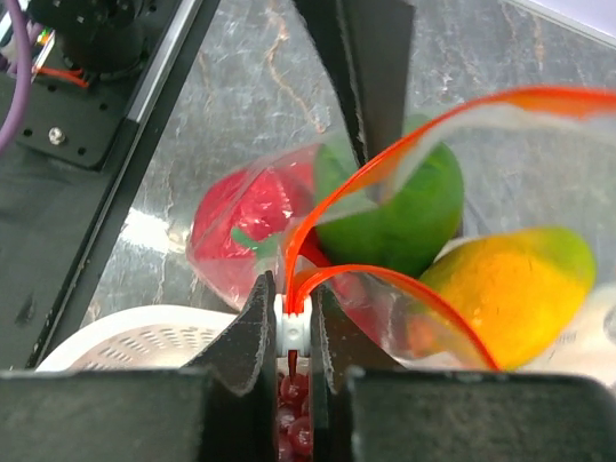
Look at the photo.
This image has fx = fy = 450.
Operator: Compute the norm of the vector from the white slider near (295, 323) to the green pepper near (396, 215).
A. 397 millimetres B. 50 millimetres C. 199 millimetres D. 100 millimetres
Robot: D
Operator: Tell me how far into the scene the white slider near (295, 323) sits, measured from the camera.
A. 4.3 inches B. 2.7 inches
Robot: A
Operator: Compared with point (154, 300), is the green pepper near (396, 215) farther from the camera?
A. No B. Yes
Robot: A
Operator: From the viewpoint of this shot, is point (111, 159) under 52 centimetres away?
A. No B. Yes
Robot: B
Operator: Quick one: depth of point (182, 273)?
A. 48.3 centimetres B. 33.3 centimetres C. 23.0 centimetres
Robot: B
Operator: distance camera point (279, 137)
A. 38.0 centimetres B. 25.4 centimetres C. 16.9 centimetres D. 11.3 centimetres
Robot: A
